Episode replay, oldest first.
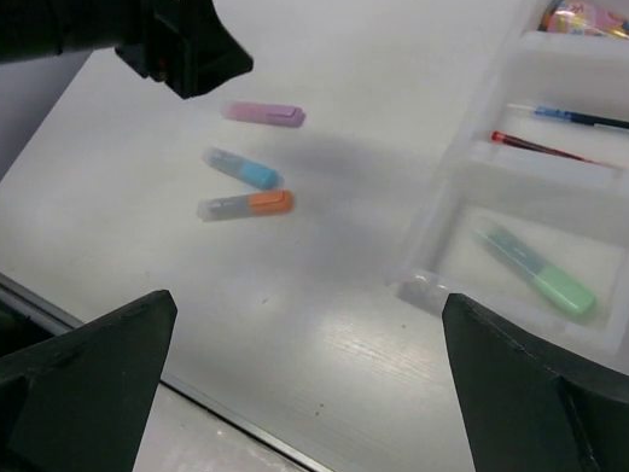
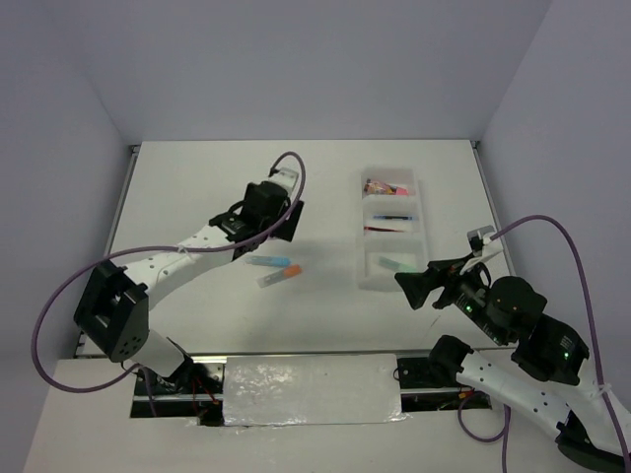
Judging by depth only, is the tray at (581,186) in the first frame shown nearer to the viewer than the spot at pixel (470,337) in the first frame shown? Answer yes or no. No
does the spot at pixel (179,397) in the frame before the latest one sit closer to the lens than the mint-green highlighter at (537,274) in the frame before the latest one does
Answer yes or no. No
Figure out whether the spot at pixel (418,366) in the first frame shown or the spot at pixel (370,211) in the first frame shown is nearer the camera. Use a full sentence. Of the spot at pixel (418,366) in the first frame shown and the spot at pixel (370,211) in the first frame shown, the one nearer the lens is the spot at pixel (418,366) in the first frame shown.
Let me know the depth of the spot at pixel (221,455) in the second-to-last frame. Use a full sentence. The distance between the camera and the spot at pixel (221,455) in the second-to-last frame comes out to 42.7 centimeters.
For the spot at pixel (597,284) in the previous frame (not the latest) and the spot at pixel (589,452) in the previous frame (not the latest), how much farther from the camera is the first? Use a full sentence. The spot at pixel (597,284) in the previous frame (not the latest) is more remote from the camera than the spot at pixel (589,452) in the previous frame (not the latest) by 30.7 centimeters.
